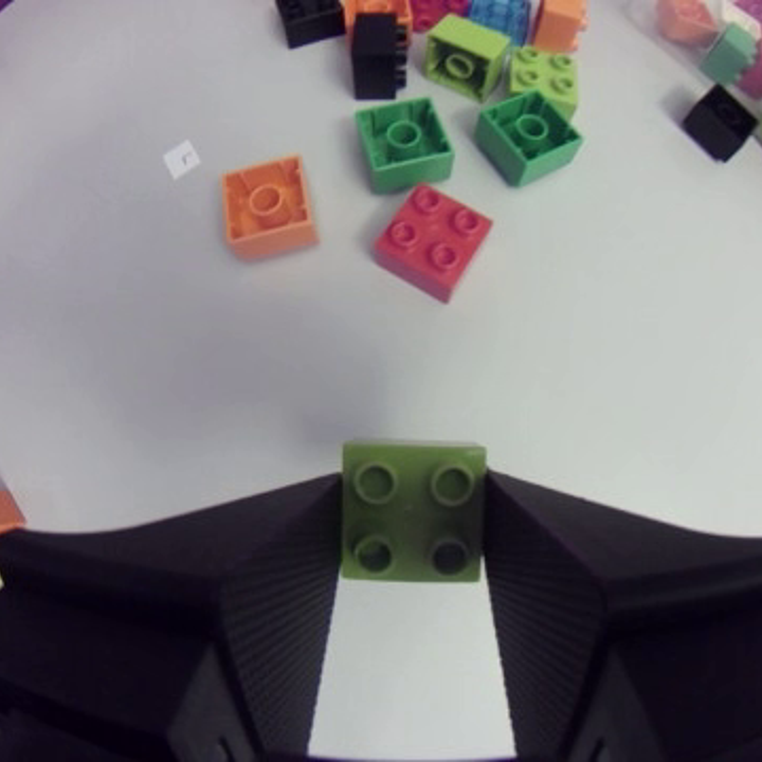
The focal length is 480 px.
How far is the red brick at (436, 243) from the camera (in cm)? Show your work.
Actual span: about 3.0 cm
Edge pixels: (393, 217), (468, 262)
Span in pixels = sqrt((468 - 393)^2 + (262 - 217)^2) = 87 px
Depth = focal length * actual span / span in pixels = 480 * 3.0 / 87 = 16.6 cm
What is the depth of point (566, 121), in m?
0.175
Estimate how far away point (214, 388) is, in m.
0.172
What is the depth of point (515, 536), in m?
0.074
